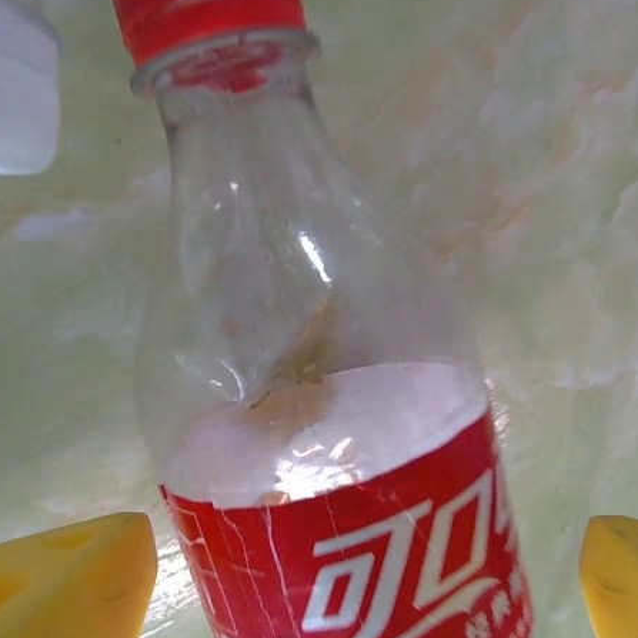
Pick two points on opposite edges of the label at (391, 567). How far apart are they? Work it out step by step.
Physical size ~ 5.4 cm
Opposite edges: (206, 611), (515, 539)
Size in the image = sqrt((515 - 206)**2 + (611 - 539)**2) = 317 px
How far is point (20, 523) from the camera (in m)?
0.119
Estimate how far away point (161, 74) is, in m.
0.088
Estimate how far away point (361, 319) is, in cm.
8.4
